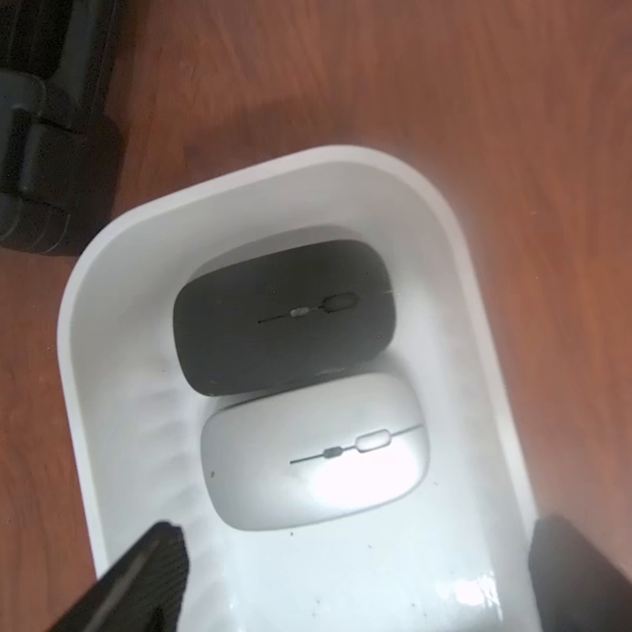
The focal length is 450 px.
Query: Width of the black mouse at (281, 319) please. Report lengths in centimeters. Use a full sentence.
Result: The real width of the black mouse at (281, 319) is roughly 5.8 centimeters.
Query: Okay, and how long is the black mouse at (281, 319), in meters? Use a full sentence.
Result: The longest visible dimension of the black mouse at (281, 319) is 0.108 meters.
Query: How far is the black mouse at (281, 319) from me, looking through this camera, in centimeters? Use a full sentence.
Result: The z-distance from the camera to the black mouse at (281, 319) is 20.5 centimeters.
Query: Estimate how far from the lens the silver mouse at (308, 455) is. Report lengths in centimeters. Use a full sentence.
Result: In camera coordinates, the silver mouse at (308, 455) has a depth of 19.8 centimeters.
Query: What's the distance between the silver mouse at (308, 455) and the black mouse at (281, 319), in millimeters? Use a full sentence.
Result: The distance separating the silver mouse at (308, 455) and the black mouse at (281, 319) is roughly 57 millimeters.
